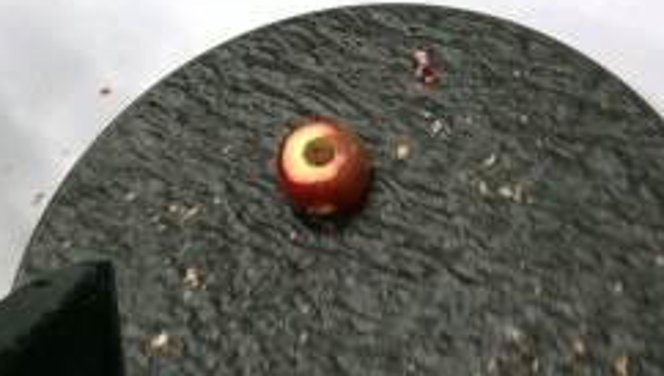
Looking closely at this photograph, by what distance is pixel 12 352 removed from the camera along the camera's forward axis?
64 mm

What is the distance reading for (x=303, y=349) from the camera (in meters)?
0.173

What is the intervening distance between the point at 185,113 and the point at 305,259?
72 millimetres

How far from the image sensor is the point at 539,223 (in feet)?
0.564

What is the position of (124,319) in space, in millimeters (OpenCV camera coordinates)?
(-65, 42, 187)

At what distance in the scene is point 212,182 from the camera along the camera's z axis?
0.207 m

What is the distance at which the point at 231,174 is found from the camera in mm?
207

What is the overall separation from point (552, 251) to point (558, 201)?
15 millimetres

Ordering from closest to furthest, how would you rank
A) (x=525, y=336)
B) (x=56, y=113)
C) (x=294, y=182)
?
(x=525, y=336) → (x=294, y=182) → (x=56, y=113)

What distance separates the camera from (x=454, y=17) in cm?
20.5

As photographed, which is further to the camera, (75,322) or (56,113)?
(56,113)

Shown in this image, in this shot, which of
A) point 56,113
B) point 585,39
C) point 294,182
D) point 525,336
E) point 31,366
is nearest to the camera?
point 31,366

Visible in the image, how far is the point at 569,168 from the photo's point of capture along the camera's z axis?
0.176m

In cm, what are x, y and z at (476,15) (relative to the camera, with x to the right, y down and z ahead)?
(4.8, -5.8, 20.2)

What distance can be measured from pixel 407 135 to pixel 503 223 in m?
0.045

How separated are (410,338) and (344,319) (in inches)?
0.81

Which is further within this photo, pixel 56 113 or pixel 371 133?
pixel 56 113

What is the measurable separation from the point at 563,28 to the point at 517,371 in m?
0.130

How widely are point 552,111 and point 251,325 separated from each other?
11.4cm

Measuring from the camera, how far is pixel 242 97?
21.6 centimetres

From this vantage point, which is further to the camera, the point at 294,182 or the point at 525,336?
the point at 294,182

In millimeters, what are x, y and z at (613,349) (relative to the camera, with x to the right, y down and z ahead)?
(72, 41, 148)

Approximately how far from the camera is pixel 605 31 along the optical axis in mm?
214
